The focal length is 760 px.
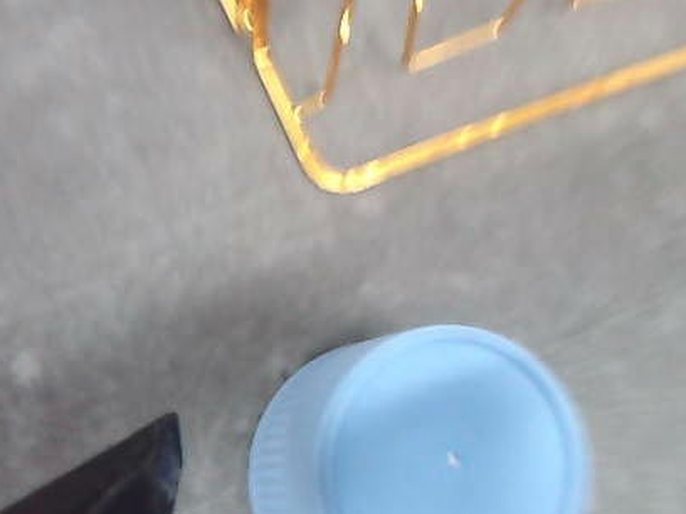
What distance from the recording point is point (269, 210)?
0.283 meters

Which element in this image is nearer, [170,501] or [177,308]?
[170,501]

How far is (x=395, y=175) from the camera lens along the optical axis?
29.1 cm

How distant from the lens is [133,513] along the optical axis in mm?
110

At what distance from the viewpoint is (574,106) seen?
30.8 centimetres

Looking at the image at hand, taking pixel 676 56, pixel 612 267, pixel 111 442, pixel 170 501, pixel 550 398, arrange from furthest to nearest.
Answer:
pixel 676 56 > pixel 612 267 > pixel 111 442 > pixel 550 398 > pixel 170 501

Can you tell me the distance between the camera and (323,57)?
30.3cm

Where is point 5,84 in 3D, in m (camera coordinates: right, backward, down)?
(-0.117, -0.287, -0.061)

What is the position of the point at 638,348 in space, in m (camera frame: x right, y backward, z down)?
(0.112, -0.281, 0.035)

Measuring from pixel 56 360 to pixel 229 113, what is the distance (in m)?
0.105

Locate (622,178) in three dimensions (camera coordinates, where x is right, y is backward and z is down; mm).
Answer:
(114, -301, -32)

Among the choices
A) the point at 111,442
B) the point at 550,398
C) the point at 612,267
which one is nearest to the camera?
the point at 550,398

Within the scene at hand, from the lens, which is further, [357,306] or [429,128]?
[429,128]

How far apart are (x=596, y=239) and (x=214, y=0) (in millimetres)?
176

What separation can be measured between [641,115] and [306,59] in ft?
0.462

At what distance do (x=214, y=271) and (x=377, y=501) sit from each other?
14.0cm

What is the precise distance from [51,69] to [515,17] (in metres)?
0.182

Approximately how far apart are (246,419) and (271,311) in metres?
0.037

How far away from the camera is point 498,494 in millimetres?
154

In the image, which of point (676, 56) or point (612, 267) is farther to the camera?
point (676, 56)

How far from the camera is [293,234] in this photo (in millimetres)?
281

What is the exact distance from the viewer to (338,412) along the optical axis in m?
0.156

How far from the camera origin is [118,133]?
286 mm
